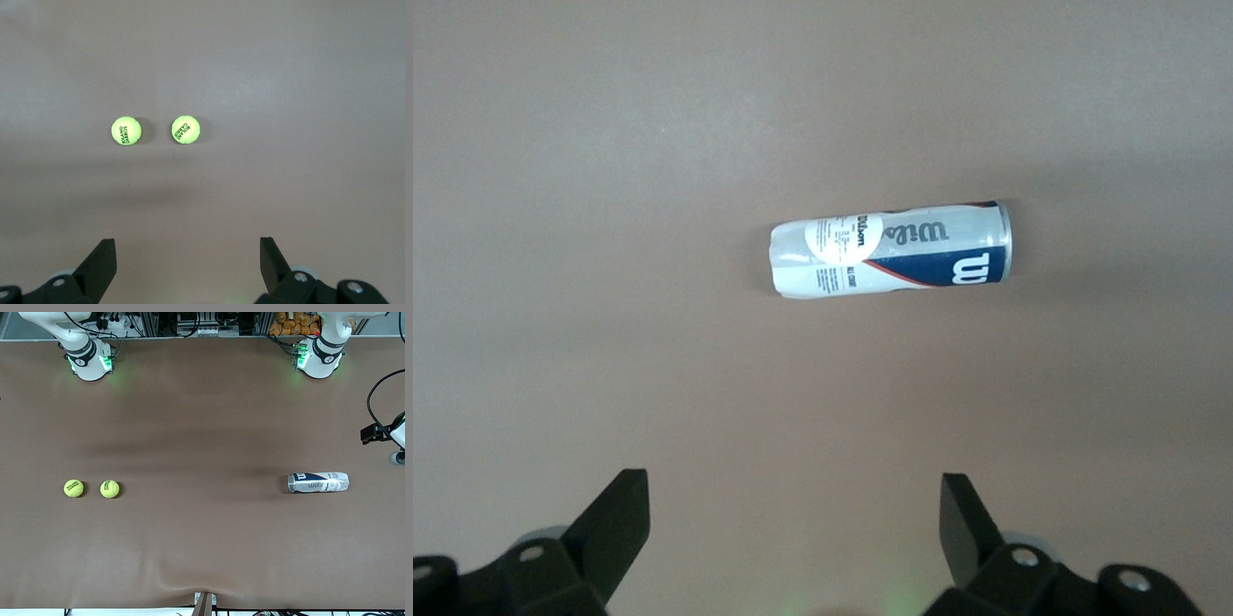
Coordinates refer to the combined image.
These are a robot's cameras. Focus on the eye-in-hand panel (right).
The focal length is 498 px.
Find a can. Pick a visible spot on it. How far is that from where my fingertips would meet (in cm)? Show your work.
Where the fingertips would meet: pixel (795, 502), depth ≈ 16.4 cm
Can: pixel (890, 250), depth ≈ 43.3 cm
Ahead = object depth − fingertip depth = 43.3 − 16.4 = 26.9 cm
Right of the fingertips ≈ 6.5 cm
Down from the fingertips ≈ -11.7 cm
Straight-line distance = √(ahead² + right² + down²) = √(26.9² + 6.5² + (-11.7)²) = 30.0 cm
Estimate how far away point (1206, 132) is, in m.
0.45
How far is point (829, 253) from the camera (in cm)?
43.8
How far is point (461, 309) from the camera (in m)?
0.56
